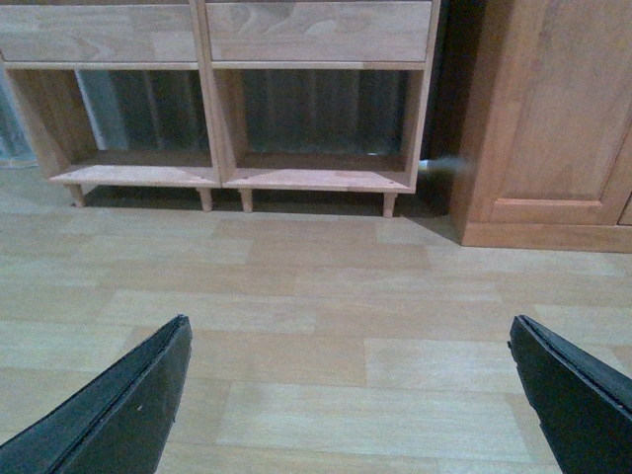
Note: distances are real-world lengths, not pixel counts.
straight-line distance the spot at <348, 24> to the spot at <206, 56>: 36.9 cm
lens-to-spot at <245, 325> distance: 86.1 cm
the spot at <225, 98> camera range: 115.8 cm
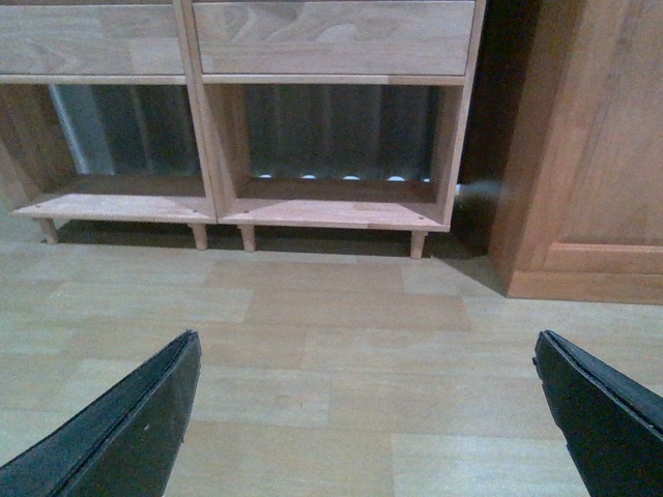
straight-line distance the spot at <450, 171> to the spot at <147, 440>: 99.4 cm
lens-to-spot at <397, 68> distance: 86.6 cm
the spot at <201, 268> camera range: 108.6 cm
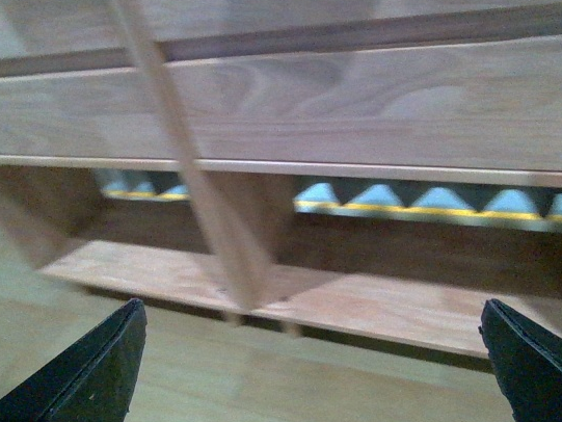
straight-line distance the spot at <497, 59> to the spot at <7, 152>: 76.0 cm
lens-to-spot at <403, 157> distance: 45.6 cm
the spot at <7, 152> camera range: 72.1 cm
